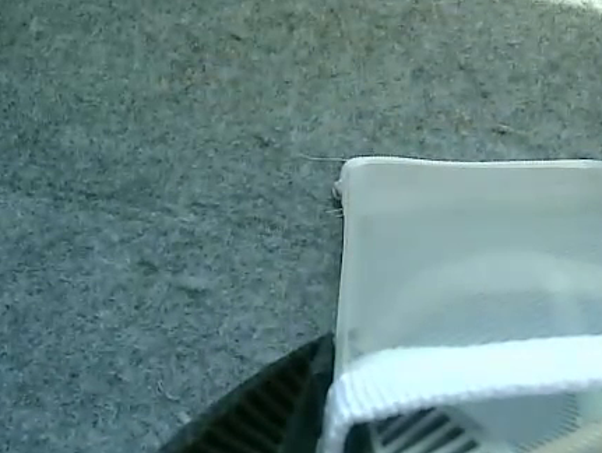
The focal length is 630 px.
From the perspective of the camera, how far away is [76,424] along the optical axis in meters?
0.255

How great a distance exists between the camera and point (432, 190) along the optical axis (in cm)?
25.7

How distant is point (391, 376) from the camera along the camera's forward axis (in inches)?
4.20

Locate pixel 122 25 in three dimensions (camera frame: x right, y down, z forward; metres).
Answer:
(-0.076, -0.085, 0.282)

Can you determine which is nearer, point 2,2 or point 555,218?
point 555,218

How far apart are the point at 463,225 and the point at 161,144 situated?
13.0 centimetres

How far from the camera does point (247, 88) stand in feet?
0.909

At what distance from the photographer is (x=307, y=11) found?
283mm

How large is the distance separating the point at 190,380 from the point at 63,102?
0.127m

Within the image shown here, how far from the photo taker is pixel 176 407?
0.838 ft

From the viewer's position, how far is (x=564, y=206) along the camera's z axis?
253 mm

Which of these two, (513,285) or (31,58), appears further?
(31,58)

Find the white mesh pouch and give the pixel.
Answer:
(535, 262)

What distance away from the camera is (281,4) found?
283 mm

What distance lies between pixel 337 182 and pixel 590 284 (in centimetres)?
11.2

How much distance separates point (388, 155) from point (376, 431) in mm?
181

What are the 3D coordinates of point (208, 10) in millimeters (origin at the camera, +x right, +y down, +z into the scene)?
(-39, -93, 283)
